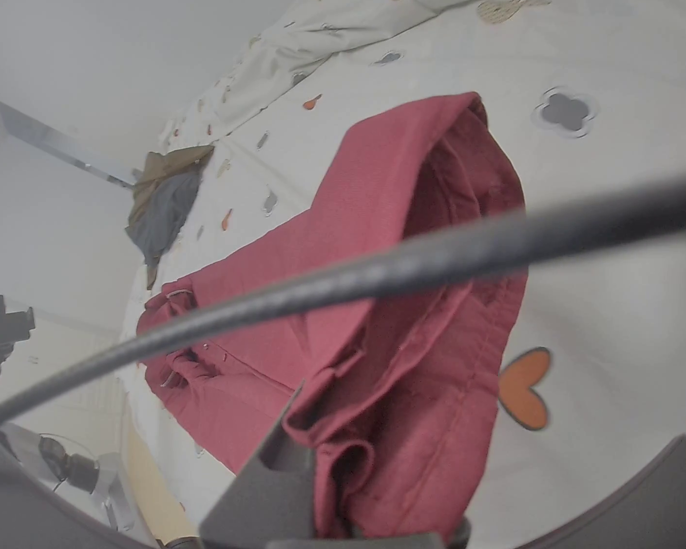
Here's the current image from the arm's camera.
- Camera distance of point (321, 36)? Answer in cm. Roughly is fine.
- 31 centimeters, roughly.
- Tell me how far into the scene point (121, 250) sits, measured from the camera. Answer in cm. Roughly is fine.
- Maybe 255 centimeters.
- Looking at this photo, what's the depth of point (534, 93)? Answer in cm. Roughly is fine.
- About 14 centimeters from the camera.
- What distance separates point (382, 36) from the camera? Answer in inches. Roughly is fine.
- Somewhere near 10 inches.
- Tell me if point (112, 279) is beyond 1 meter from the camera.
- Yes
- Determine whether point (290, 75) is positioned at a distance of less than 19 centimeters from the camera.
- No
